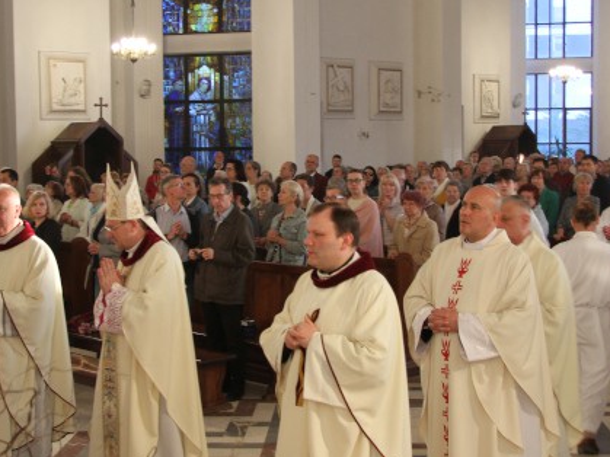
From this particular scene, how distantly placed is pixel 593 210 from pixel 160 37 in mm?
15085

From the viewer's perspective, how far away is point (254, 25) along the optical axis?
1893 cm

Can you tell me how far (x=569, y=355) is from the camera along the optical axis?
605 cm

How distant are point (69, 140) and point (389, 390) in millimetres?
14585

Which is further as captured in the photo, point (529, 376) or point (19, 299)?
point (19, 299)

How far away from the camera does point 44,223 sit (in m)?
9.86

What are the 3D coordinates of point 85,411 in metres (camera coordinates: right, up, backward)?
(-1.87, -1.55, -8.88)

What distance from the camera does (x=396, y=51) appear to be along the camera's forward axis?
2103 cm

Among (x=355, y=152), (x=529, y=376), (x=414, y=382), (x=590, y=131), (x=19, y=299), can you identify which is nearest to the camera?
(x=529, y=376)

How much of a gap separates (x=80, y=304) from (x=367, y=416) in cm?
717

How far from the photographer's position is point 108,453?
5846 millimetres

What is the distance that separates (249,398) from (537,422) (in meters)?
4.27

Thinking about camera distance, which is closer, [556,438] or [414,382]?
[556,438]

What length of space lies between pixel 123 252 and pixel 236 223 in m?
2.83

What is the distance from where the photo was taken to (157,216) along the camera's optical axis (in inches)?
396

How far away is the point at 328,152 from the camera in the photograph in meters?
19.8

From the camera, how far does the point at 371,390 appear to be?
437cm

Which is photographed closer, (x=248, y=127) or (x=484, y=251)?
(x=484, y=251)

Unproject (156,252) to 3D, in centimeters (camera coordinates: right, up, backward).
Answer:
(-83, -13, -584)

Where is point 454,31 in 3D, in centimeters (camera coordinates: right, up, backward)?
(307, 404, -2138)

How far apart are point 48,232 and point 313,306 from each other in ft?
19.5

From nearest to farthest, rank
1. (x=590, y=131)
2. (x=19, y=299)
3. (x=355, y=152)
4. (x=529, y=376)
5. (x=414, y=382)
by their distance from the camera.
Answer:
1. (x=529, y=376)
2. (x=19, y=299)
3. (x=414, y=382)
4. (x=355, y=152)
5. (x=590, y=131)

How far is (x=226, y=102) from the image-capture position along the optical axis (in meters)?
21.9
